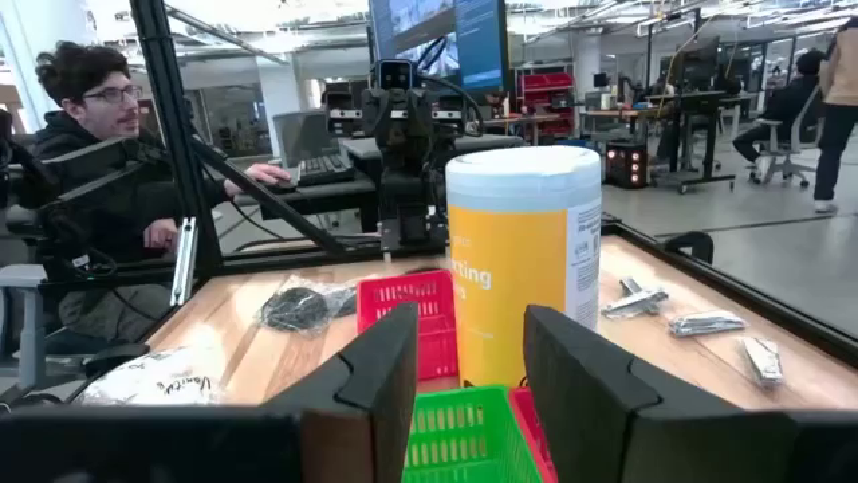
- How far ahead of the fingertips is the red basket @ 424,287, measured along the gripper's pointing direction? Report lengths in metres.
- About 0.392 metres, forward only.
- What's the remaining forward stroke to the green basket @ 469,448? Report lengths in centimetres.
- Around 14.7 centimetres forward.
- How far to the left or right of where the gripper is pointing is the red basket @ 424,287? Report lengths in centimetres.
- Something like 1.8 centimetres to the left.
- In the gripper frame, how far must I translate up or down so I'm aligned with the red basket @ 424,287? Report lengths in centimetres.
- For the arm to point straight at the red basket @ 424,287, its up/down shift in the gripper's own frame is 18.7 centimetres down.
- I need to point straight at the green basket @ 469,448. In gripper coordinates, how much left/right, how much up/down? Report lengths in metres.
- Move the gripper 0.019 metres to the right and 0.196 metres down.
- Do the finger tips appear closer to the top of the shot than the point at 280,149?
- No.
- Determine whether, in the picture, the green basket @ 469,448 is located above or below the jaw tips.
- The green basket @ 469,448 appears below the jaw tips in the picture.
